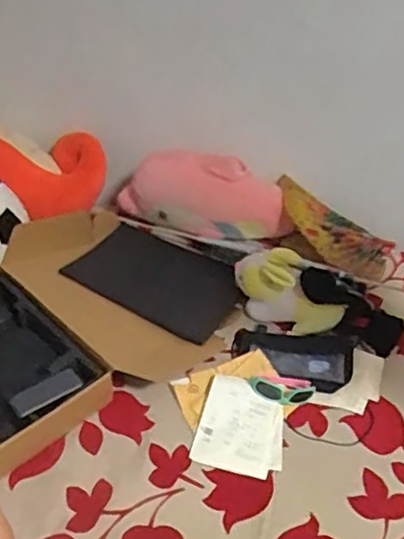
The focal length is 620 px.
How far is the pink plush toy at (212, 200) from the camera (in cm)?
139.3
